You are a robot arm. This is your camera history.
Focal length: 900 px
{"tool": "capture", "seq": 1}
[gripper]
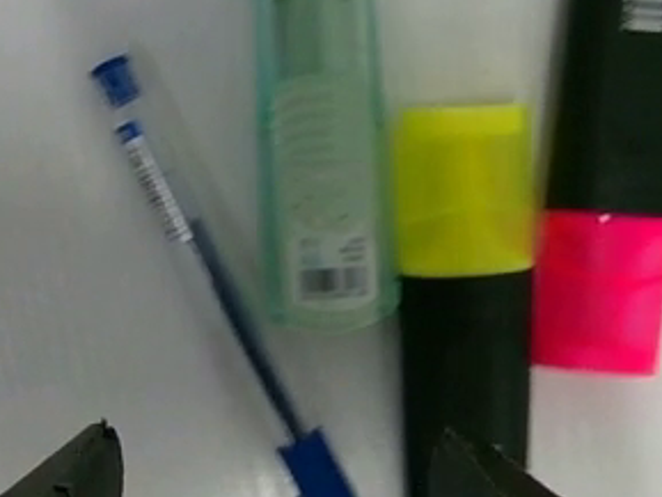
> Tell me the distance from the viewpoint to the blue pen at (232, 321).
about 184 mm
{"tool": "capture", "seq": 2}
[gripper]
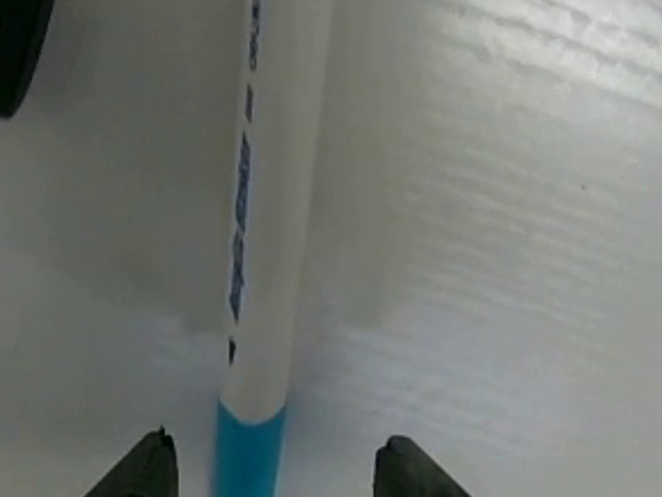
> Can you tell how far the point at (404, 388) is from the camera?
about 172 mm
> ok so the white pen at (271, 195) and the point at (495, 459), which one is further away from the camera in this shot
the point at (495, 459)
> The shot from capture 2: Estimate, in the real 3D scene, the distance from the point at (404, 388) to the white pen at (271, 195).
about 48 mm
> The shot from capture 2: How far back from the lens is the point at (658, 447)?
about 180 mm
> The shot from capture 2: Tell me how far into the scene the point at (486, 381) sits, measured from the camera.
about 172 mm
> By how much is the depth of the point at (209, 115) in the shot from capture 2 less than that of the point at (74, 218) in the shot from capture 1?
29 mm
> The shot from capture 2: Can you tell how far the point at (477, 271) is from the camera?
about 162 mm
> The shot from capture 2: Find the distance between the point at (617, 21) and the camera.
about 145 mm
